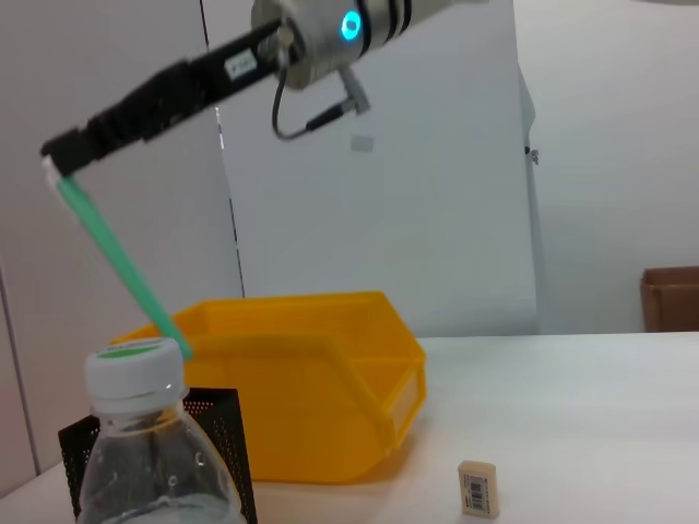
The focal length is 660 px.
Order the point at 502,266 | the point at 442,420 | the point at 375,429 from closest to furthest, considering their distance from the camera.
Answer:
the point at 375,429 < the point at 442,420 < the point at 502,266

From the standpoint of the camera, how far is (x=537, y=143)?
2.672m

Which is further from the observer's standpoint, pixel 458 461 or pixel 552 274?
pixel 552 274

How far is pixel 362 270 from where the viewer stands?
894 millimetres

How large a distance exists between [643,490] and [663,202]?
7.919ft

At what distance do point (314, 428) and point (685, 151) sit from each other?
8.171ft

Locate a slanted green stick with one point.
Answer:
(120, 262)

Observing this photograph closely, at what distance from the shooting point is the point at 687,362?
654mm

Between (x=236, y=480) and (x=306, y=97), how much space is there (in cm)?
59.4

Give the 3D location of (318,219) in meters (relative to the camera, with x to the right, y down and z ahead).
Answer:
(-0.032, -0.061, 0.897)

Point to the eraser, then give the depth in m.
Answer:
(477,487), 0.428 m

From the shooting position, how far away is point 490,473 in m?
0.425

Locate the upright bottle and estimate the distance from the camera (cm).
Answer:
[138,436], 22.7 cm

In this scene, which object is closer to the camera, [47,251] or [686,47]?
[47,251]

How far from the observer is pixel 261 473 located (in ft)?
1.676

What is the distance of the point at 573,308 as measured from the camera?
2.753 m

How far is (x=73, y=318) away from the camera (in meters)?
0.633

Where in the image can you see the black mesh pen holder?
[217,420]

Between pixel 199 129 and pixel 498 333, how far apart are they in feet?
1.536

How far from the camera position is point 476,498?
43.0 cm

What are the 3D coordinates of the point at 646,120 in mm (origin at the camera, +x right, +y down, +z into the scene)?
(1151, -548, 2544)

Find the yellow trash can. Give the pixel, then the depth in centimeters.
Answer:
(328,383), 46.8 centimeters
